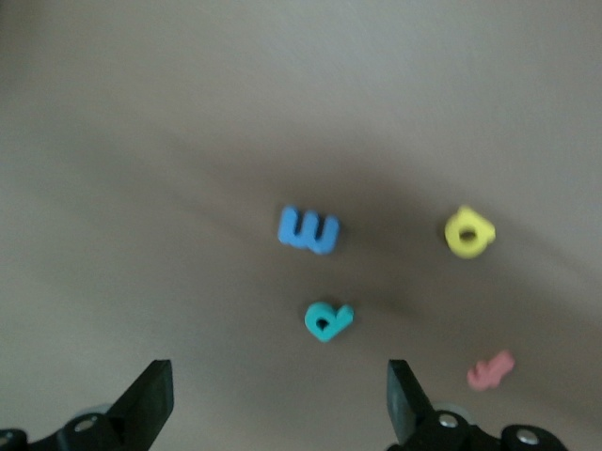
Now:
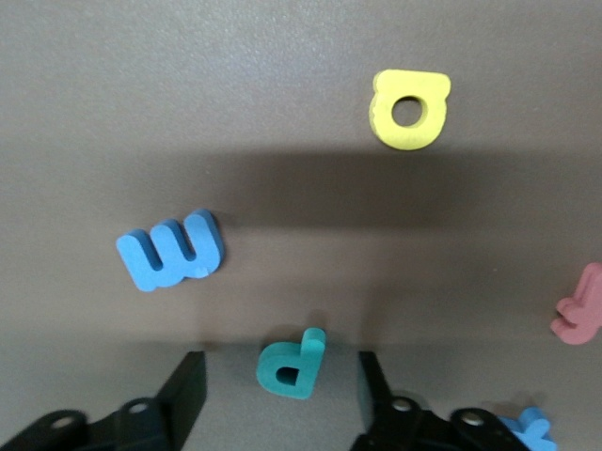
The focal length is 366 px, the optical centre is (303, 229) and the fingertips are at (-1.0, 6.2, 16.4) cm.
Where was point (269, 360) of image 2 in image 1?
[316, 310]
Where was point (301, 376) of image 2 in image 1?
[328, 327]
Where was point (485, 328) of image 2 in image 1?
[437, 359]
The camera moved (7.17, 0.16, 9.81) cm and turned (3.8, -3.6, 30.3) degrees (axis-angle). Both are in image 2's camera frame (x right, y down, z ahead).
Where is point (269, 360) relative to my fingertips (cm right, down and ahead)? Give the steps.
Same point in image 1: (316, 310)
Lens distortion: small
With the camera's turn undone = (316, 310) rotated by (-3.8, 3.6, -30.3) degrees = (385, 311)
Parallax in x = 385 - 269 = 116 px
Pixels from centre = 385 - 303 = 82 px
Depth = (focal length · move right - pixels from centre · move ahead) / parallax = (366 · 7.17 - 82 · 9.81) / 116 = (2624.22 - 804.42) / 116 = 1819.8 / 116 = 15.7 cm
Right of the camera = (x - centre x) · depth / focal length = (269 - 303) · 15.7 / 366 = -1.5 cm
Down from the camera = (y - centre y) · depth / focal length = (360 - 229) · 15.7 / 366 = 5.6 cm
From the fingertips = (right, down, depth) - fingertips = (-1.5, 5.6, 15.7) - (-1.0, 6.2, 16.4) = (-0.5, -0.6, -0.7) cm
Would the fingertips close on that exact spot? yes
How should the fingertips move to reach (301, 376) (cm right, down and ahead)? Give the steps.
Same point in image 1: (328, 327)
Lens distortion: small
With the camera's turn undone = (328, 327) rotated by (-3.8, 3.6, -30.3) degrees = (405, 321)
Parallax in x = 405 - 301 = 104 px
Pixels from centre = 405 - 303 = 102 px
Depth = (focal length · move right - pixels from centre · move ahead) / parallax = (366 · 7.17 - 102 · 9.81) / 104 = (2624.22 - 1000.62) / 104 = 1623.6 / 104 = 15.6 cm
Right of the camera = (x - centre x) · depth / focal length = (301 - 303) · 15.6 / 366 = -0.1 cm
Down from the camera = (y - centre y) · depth / focal length = (376 - 229) · 15.6 / 366 = 6.3 cm
From the fingertips = (right, down, depth) - fingertips = (-0.1, 6.3, 15.6) - (-1.0, 6.2, 16.4) = (0.9, 0.1, -0.8) cm
Would the fingertips close on that exact spot? yes
